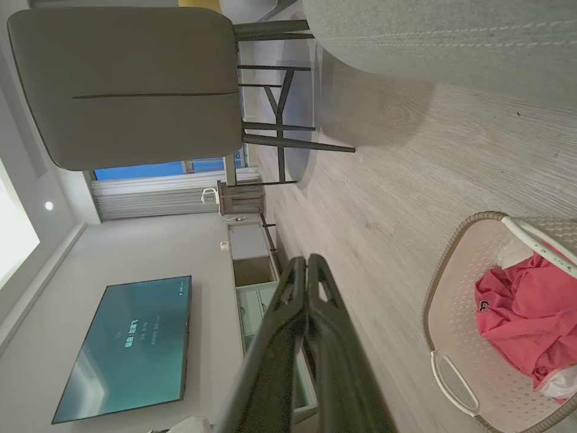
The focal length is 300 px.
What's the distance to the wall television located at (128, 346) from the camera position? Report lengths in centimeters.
200.4 cm.
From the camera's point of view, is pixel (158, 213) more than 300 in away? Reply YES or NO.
NO.
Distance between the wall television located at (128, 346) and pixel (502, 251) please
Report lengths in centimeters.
That's roughly 225.0 cm.
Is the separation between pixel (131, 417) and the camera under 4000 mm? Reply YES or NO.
YES.
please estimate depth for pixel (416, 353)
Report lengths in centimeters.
Around 80.4 cm.
